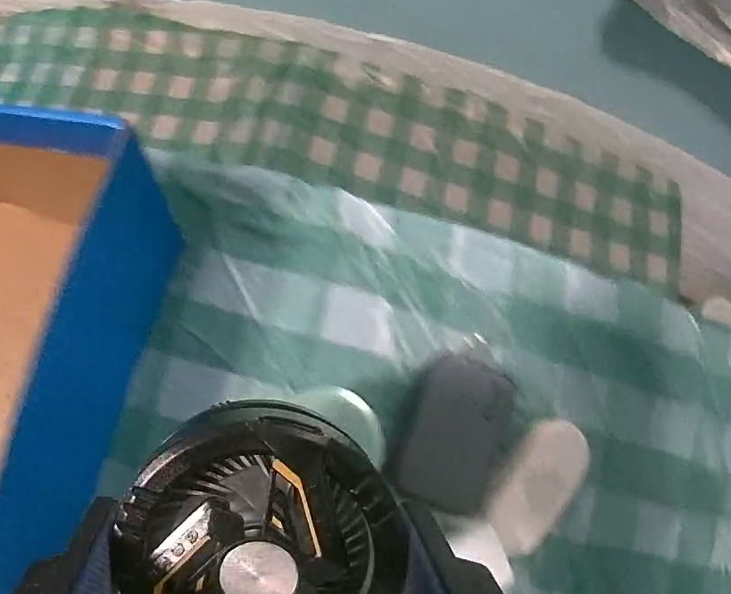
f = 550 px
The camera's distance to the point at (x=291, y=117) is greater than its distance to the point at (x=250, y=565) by 59.2 cm.
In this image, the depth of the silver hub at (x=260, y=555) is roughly 9.2 cm.
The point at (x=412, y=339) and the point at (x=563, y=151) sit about 57.4 cm from each other.
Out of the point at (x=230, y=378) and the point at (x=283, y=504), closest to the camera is the point at (x=283, y=504).
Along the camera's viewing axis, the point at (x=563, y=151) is 73.5 cm out.
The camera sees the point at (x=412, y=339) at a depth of 28.1 cm.
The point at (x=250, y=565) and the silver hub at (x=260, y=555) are 0.3 cm apart.
